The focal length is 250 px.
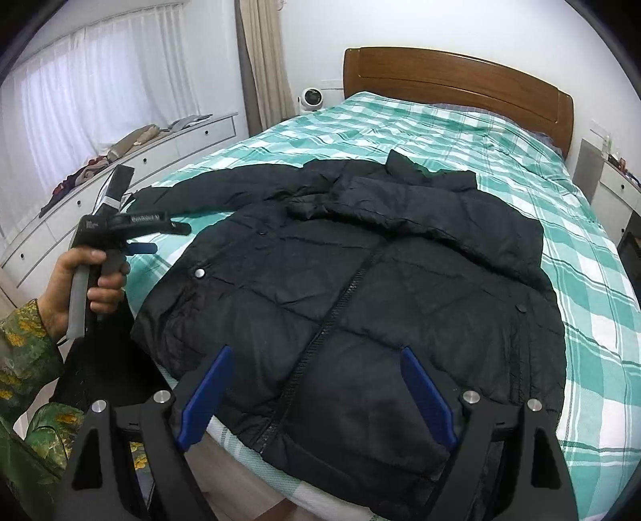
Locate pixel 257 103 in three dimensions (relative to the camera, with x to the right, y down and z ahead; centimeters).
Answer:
(-54.8, -167.3, 187.6)

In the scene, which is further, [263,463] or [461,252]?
[461,252]

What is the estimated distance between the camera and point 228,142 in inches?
77.69

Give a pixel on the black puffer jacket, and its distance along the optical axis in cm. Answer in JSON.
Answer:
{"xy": [361, 281], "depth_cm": 23.4}

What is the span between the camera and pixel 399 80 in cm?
137.0

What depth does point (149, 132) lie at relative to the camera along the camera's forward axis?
4.644 ft

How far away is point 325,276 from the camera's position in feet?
0.809

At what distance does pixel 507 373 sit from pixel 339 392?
16.7 centimetres

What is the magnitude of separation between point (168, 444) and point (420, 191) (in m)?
0.414

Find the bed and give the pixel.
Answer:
(581, 281)

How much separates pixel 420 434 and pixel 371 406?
47mm

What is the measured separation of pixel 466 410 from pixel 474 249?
0.277 meters

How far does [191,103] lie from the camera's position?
192.0 cm

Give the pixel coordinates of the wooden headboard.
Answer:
(461, 80)

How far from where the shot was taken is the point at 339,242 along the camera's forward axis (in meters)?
0.311

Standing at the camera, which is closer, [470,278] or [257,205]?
[470,278]

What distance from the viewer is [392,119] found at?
120.7 cm

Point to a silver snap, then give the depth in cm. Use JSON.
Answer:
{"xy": [199, 273], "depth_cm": 29.9}

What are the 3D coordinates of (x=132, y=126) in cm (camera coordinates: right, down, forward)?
(-176.2, -146.2, 153.2)

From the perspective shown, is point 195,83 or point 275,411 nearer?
point 275,411

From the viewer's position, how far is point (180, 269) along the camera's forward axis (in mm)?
300
